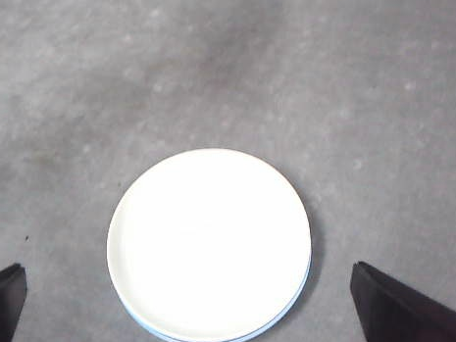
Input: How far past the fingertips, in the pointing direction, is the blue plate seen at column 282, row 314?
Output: About 22.1 centimeters along the axis.
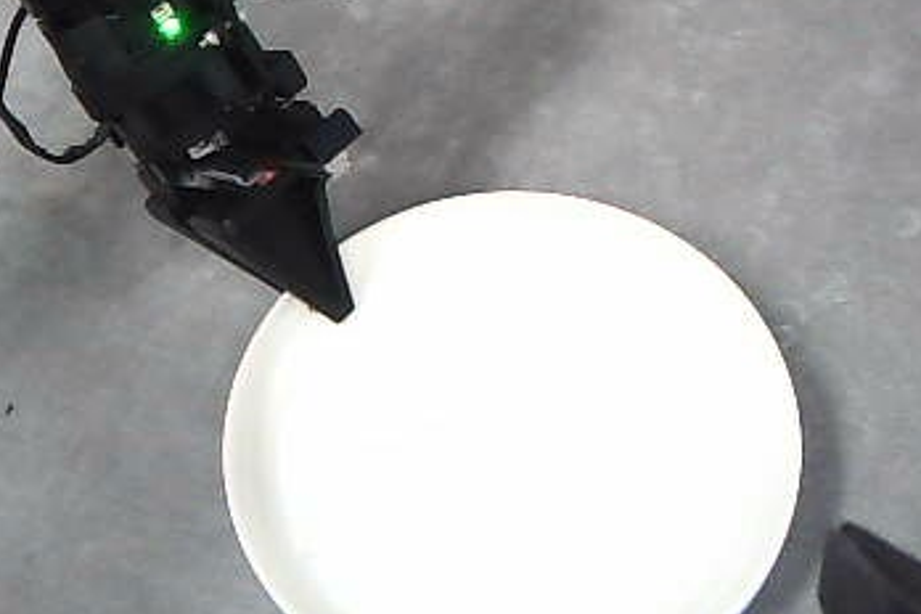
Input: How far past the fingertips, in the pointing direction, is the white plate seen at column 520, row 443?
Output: About 29.8 centimeters along the axis.
